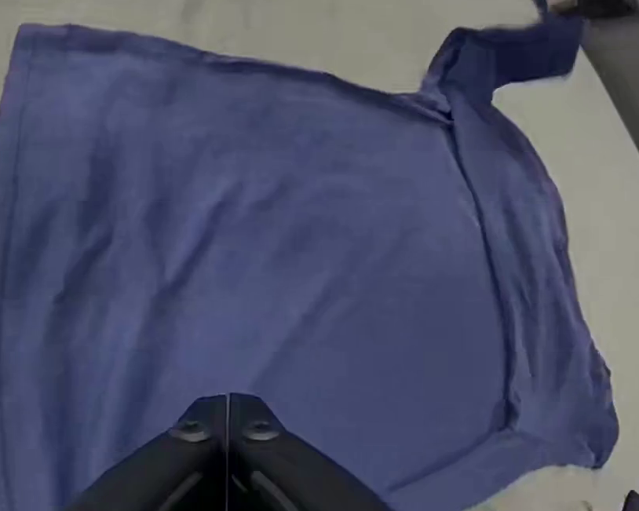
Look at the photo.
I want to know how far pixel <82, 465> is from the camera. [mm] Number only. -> 190
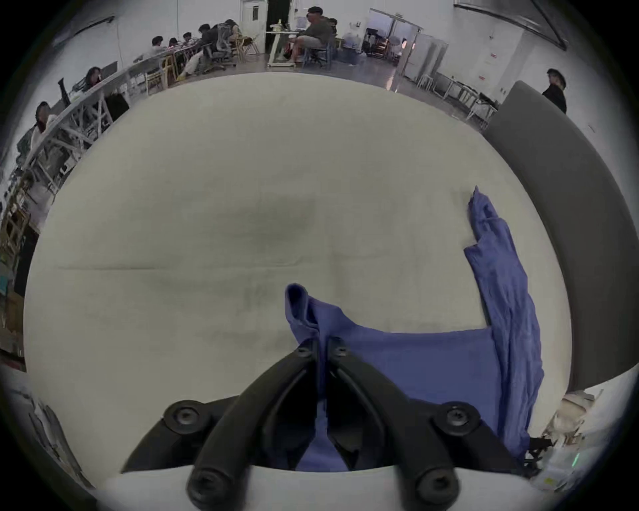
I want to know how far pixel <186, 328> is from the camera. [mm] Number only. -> 162
